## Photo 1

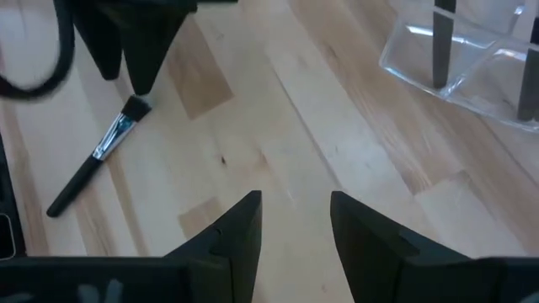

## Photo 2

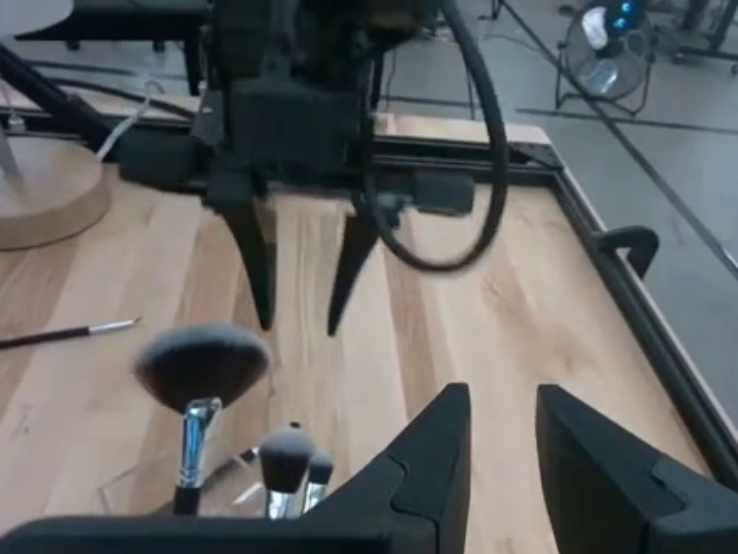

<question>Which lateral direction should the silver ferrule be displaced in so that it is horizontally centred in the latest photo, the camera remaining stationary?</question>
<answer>right</answer>
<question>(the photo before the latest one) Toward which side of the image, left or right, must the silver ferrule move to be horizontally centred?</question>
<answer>right</answer>
